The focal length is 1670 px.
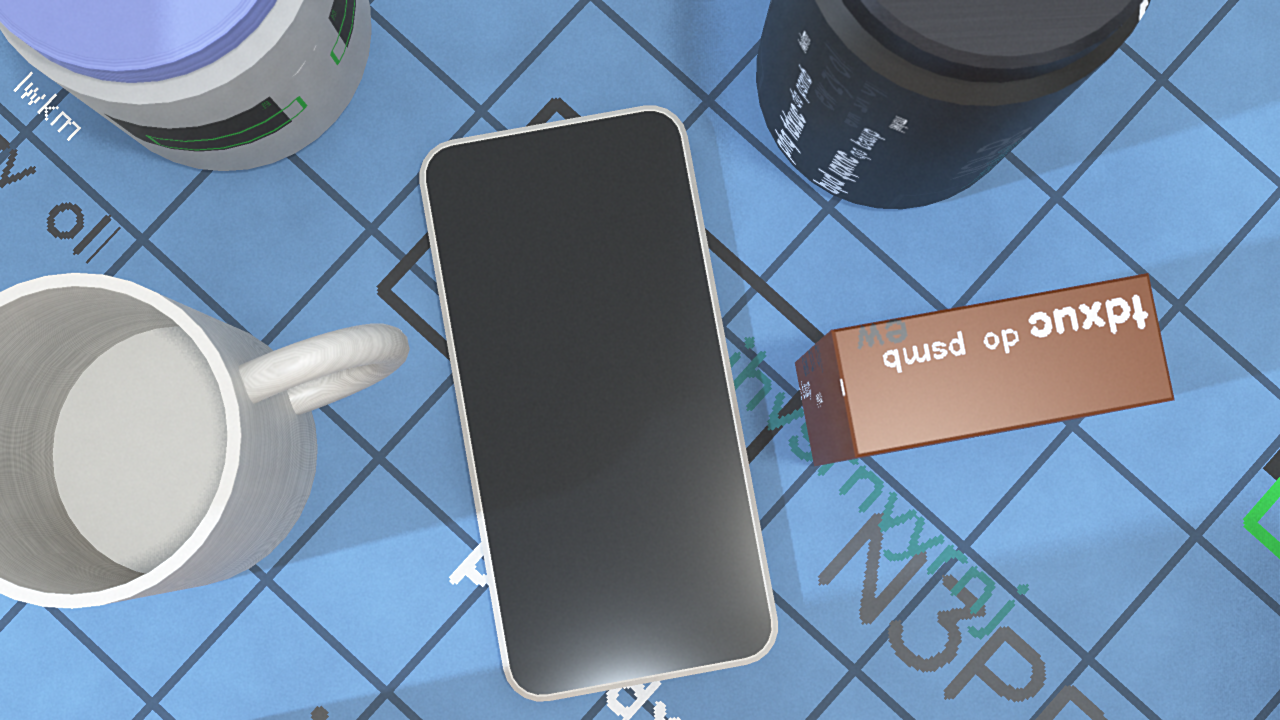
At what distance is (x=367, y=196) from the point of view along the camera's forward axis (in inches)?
18.72

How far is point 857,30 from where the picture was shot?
0.345 metres

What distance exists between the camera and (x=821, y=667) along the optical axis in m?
0.464

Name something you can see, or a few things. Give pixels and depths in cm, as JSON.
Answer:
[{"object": "phone", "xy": [597, 404], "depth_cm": 46.2}, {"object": "mug", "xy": [154, 438], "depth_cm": 46.5}]

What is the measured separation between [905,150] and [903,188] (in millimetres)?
44

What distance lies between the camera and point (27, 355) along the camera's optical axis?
16.63 inches

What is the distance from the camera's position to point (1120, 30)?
0.346 m

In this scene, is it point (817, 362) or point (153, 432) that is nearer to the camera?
point (817, 362)

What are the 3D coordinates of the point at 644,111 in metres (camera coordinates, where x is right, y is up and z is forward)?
(0.001, 0.070, 0.469)

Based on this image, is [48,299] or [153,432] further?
[153,432]

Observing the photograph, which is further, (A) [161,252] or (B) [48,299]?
(A) [161,252]

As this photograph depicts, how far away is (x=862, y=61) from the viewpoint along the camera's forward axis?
1.143 ft

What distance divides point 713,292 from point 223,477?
0.497ft

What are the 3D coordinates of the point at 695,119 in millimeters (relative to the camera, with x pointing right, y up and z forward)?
(16, 69, 478)

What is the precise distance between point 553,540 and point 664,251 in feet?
0.282

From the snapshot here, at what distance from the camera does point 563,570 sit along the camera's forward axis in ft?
1.504

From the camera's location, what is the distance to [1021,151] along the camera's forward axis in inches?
18.77

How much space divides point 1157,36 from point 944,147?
0.420ft
